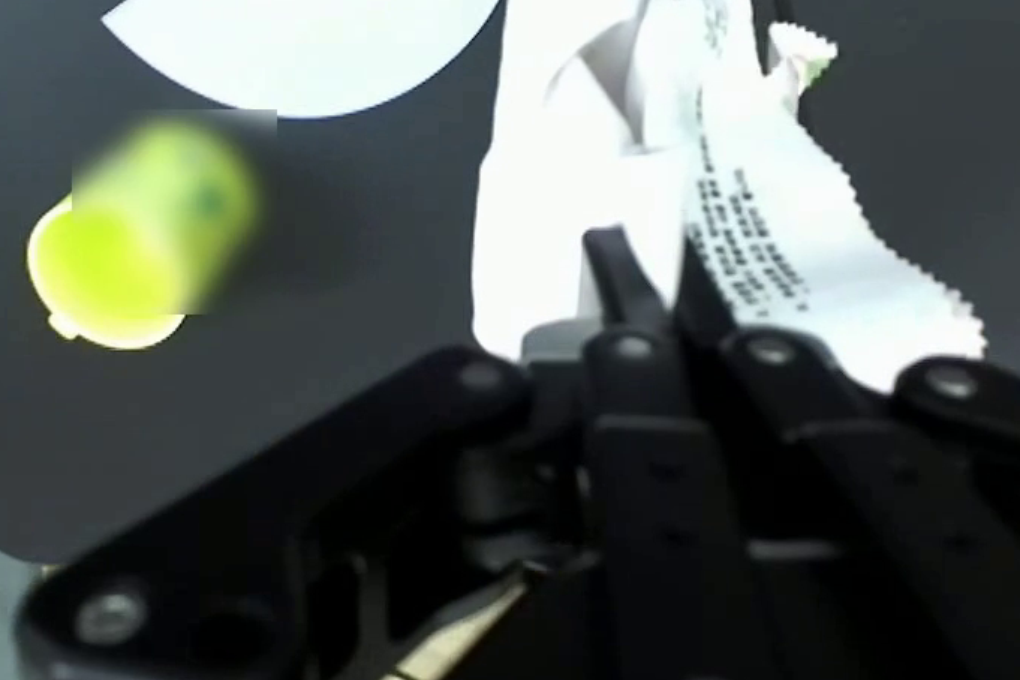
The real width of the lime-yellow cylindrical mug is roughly 0.085 m.
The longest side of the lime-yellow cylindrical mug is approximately 0.136 m.
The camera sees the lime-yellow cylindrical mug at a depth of 0.567 m.
